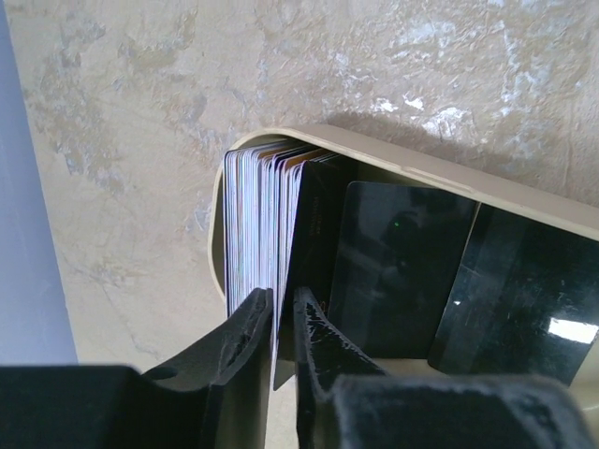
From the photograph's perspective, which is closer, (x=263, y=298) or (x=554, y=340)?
(x=263, y=298)

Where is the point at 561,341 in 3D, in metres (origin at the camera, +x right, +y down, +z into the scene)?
(0.103, 0.046, 0.155)

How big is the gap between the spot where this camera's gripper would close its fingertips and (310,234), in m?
0.025

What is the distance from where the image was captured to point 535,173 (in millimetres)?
153

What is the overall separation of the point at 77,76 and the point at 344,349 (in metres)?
0.301

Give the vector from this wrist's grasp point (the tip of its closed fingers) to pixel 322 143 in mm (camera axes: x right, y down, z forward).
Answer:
(15, -57, 7)

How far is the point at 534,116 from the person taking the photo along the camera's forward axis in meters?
0.149

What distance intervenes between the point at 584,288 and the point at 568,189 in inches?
1.48

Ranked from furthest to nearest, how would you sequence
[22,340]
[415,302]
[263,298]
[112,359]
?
1. [22,340]
2. [112,359]
3. [415,302]
4. [263,298]

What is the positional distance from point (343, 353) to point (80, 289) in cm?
36.4

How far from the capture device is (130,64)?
25.9 centimetres

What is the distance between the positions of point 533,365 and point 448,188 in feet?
0.283

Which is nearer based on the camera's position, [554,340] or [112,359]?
[554,340]

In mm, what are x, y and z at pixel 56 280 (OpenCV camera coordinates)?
(-249, 57, 412)

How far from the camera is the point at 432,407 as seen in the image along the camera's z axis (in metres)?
0.031

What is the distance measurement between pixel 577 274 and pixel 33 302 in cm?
47.4

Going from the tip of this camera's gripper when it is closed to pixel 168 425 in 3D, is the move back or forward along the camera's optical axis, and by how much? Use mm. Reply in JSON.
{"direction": "back", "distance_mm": 107}

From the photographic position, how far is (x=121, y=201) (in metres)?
0.304

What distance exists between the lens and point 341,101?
0.619 feet

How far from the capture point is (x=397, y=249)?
16.4cm

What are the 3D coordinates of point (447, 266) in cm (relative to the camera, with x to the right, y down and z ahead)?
(6.2, 1.7, 16.6)

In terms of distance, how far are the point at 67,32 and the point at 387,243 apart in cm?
27.6

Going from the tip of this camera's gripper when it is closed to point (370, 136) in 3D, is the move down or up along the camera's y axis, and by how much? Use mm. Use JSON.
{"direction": "up", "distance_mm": 67}

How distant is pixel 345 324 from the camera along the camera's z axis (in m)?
0.174

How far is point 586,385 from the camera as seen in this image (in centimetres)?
15.9

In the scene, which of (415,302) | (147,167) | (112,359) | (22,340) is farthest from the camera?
(22,340)

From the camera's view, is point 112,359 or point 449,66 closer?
point 449,66
